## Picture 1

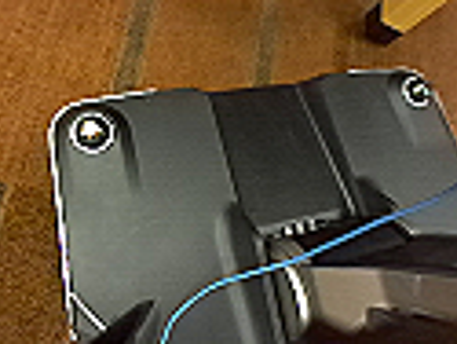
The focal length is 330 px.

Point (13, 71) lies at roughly 67 centimeters from the camera.
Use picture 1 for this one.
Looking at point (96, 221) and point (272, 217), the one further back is point (272, 217).
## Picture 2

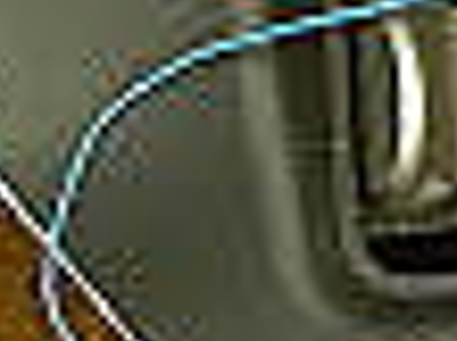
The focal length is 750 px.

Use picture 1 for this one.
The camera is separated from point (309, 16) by 93 centimeters.
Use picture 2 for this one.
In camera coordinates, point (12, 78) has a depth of 38 centimeters.
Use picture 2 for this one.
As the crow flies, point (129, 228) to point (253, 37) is 12 centimeters.
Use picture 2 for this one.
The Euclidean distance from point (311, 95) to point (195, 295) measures 12 centimeters.
